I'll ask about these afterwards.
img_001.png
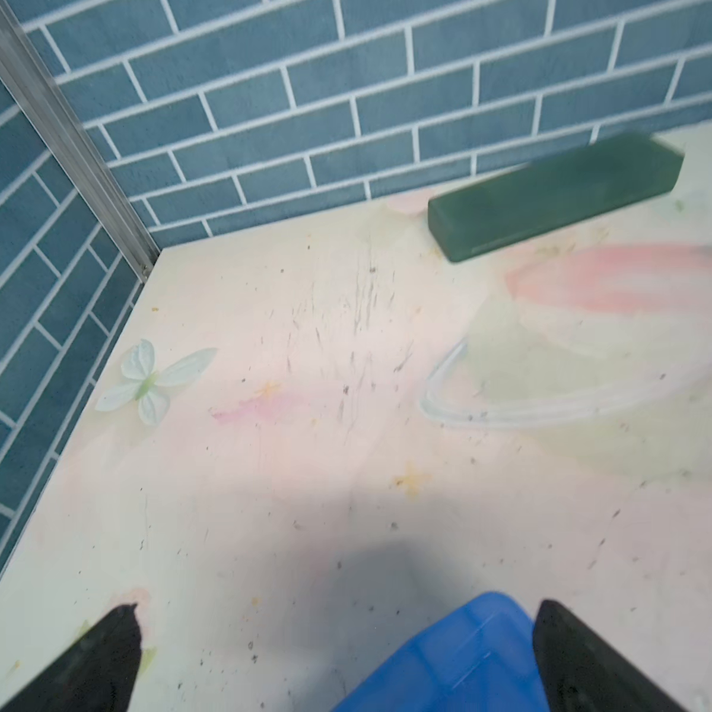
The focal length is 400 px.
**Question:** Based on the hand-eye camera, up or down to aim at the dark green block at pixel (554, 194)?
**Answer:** up

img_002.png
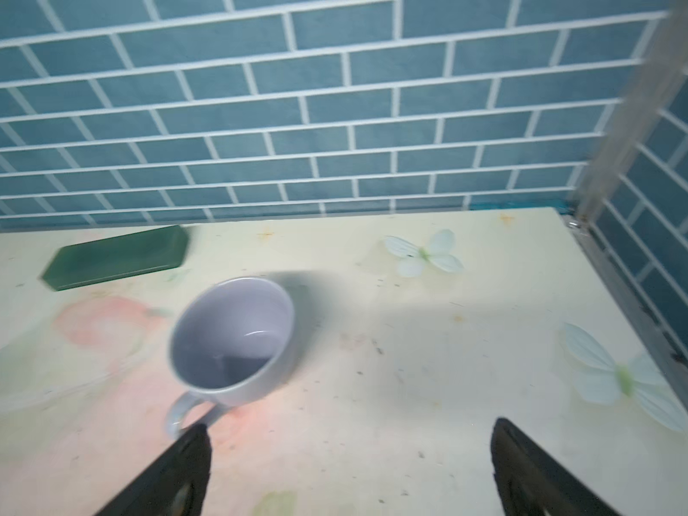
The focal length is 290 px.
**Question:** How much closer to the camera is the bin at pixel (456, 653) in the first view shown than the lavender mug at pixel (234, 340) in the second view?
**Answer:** 14.1 cm

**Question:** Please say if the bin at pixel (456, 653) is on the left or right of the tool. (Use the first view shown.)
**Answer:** right

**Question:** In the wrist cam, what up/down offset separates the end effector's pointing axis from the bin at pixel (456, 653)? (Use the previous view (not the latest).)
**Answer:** down by 10.3 cm

